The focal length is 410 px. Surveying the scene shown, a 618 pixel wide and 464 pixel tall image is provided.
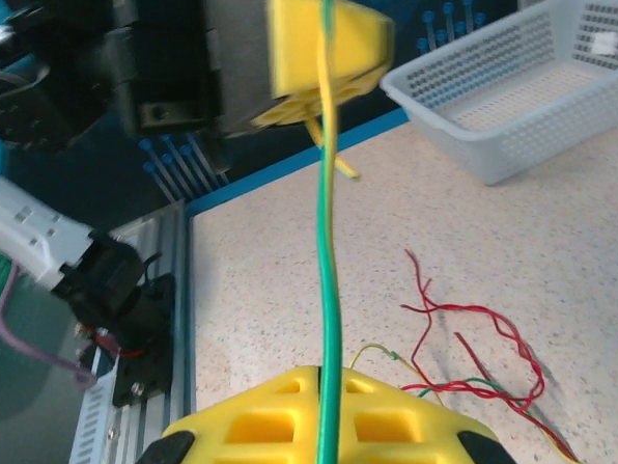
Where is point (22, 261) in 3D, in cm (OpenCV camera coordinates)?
(-28.7, 2.9, 40.8)

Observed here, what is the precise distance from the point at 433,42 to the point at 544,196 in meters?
0.390

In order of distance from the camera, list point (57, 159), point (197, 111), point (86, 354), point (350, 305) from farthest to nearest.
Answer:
point (57, 159) > point (86, 354) > point (350, 305) > point (197, 111)

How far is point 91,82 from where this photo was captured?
241 millimetres

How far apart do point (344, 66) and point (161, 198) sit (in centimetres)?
69.9

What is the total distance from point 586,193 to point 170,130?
47.2cm

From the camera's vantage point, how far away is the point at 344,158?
69.4cm

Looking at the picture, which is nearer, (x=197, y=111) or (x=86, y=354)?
(x=197, y=111)

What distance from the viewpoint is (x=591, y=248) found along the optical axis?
404 mm

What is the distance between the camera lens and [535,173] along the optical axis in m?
0.508

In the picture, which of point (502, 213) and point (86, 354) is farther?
point (86, 354)

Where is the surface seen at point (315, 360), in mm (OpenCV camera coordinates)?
(7, 133, 419)

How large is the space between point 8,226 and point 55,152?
187mm

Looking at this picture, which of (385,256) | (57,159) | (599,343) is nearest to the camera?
(599,343)

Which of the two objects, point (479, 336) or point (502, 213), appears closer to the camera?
point (479, 336)

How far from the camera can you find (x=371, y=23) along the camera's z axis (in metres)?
0.133

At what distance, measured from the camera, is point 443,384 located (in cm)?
35.3

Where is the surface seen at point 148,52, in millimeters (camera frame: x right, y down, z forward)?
(-62, -70, 159)

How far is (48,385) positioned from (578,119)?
0.745m

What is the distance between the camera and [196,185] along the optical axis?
77.4 cm

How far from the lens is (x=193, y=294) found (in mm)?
567

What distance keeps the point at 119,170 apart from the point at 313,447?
75.7 centimetres

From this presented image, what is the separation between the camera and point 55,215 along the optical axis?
16.95 inches
